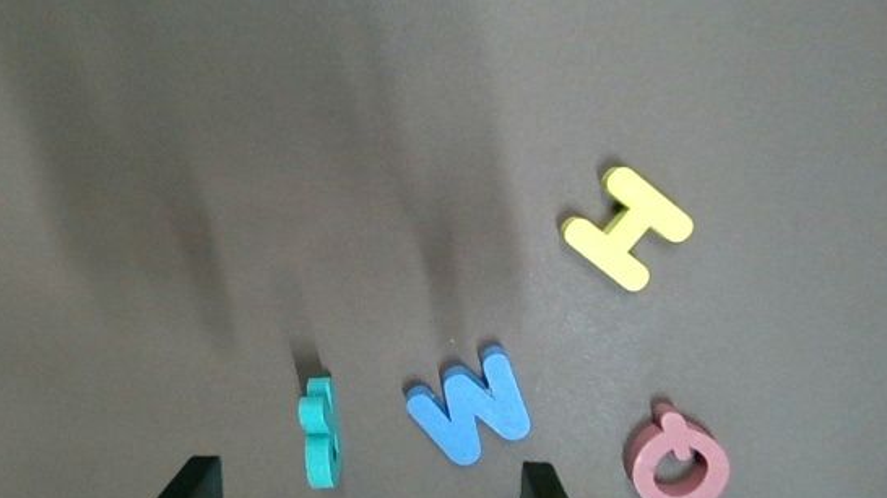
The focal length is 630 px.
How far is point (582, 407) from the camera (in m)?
0.219
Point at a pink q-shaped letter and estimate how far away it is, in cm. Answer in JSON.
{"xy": [671, 432], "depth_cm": 21.2}
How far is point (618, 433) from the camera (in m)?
0.221
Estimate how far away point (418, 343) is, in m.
0.216
